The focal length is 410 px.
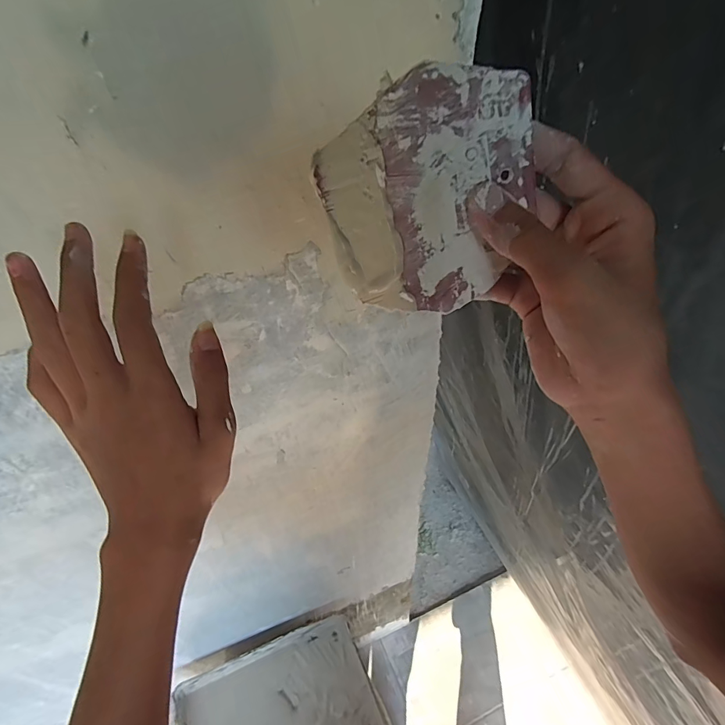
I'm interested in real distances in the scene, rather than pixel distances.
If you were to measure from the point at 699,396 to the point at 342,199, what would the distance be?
1.015 feet

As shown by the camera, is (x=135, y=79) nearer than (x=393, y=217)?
No

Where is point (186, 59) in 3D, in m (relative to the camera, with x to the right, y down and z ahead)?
(-0.103, -0.175, 0.258)

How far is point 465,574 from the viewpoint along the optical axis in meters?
1.34

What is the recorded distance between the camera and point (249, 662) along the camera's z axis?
77.3cm

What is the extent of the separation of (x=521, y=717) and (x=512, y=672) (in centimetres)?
10.5

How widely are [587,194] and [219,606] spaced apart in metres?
0.79

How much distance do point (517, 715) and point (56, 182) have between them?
1497 mm

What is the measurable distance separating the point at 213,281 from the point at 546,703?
4.635 feet

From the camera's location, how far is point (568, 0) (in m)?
0.30

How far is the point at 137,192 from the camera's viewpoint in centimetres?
28.5

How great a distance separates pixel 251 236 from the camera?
0.33m

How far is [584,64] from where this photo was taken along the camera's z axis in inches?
12.32

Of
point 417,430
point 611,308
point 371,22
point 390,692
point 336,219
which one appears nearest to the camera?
point 611,308

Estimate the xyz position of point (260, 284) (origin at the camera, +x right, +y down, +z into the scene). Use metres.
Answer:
(-0.088, -0.065, 0.360)

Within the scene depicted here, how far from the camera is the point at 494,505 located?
1.08 metres

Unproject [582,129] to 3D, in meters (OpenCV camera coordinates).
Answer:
(0.169, -0.176, 0.333)

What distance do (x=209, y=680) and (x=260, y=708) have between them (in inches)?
4.49

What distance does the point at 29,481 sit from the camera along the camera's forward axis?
0.38 m

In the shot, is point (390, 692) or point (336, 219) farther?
point (390, 692)

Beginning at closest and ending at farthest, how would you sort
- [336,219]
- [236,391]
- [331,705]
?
[336,219], [236,391], [331,705]

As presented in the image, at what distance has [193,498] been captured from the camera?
229 millimetres
